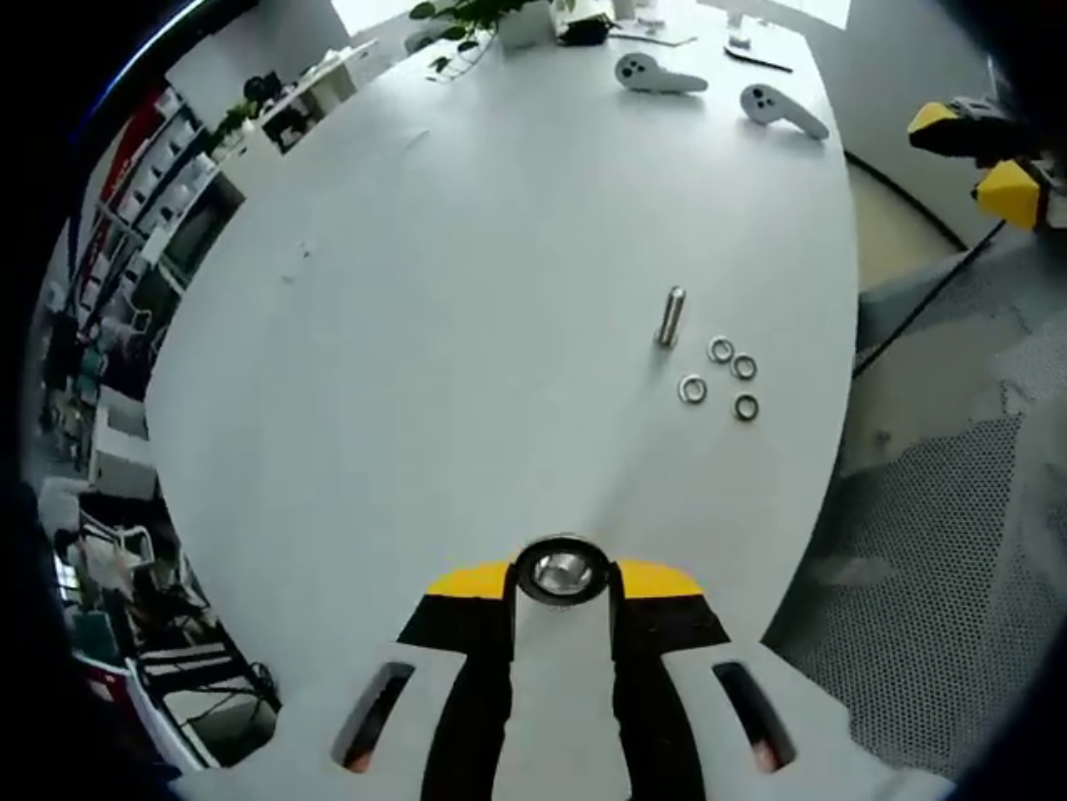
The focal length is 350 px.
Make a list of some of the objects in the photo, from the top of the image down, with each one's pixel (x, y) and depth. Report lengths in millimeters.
- silver metal bolt: [666, 336], 223 mm
- silver metal ring: [721, 349], 229 mm
- silver metal ring: [742, 366], 224 mm
- silver metal ring: [691, 387], 225 mm
- silver metal ring: [746, 406], 216 mm

